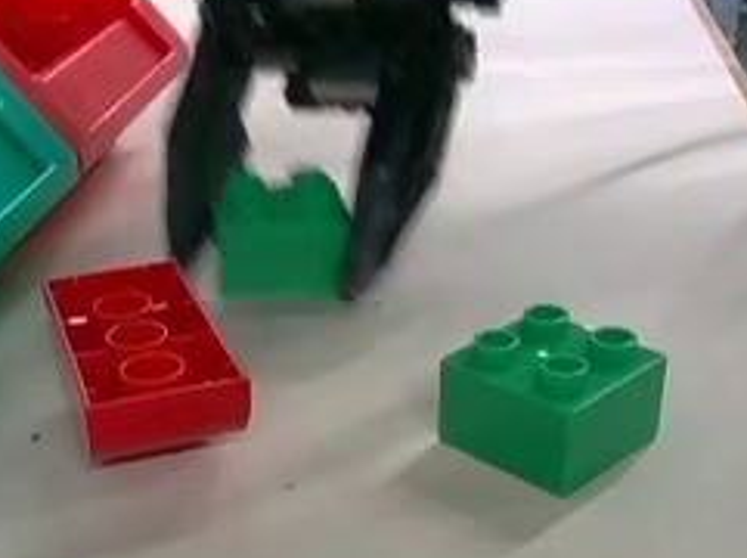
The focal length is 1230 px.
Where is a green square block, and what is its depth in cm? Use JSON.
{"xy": [280, 234], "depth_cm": 29.6}
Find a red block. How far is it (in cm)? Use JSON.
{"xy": [156, 373], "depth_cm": 24.8}
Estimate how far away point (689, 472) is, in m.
0.238
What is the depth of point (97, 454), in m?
0.237
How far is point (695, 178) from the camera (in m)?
0.362
